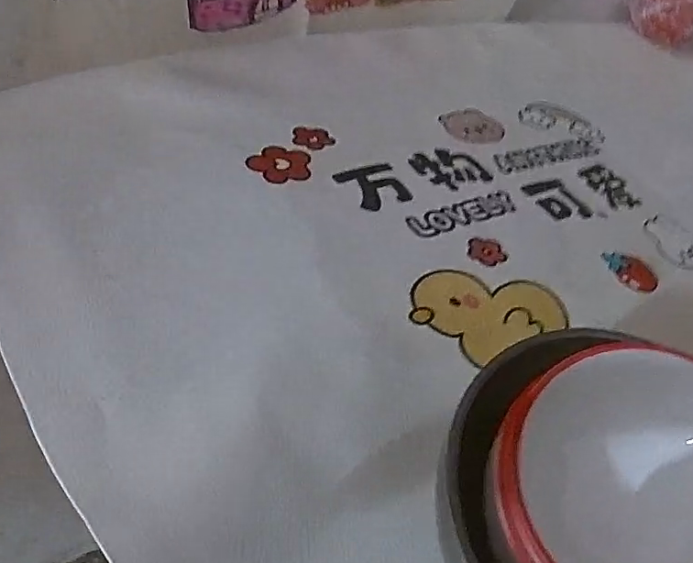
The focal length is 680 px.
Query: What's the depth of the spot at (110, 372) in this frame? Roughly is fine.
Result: 24 centimeters
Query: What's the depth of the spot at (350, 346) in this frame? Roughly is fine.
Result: 27 centimeters
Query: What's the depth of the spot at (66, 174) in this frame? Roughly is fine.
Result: 31 centimeters
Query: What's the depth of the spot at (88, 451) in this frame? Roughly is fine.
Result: 22 centimeters
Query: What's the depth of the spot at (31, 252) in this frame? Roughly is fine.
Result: 28 centimeters
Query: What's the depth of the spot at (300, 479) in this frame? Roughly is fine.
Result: 22 centimeters
